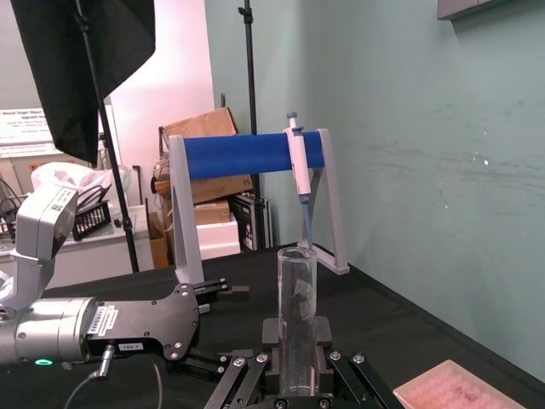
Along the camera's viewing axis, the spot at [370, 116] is 98 cm out.
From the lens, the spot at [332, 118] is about 115 cm away.
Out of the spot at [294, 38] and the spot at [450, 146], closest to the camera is the spot at [450, 146].
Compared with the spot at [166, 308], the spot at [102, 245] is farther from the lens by 80 cm.
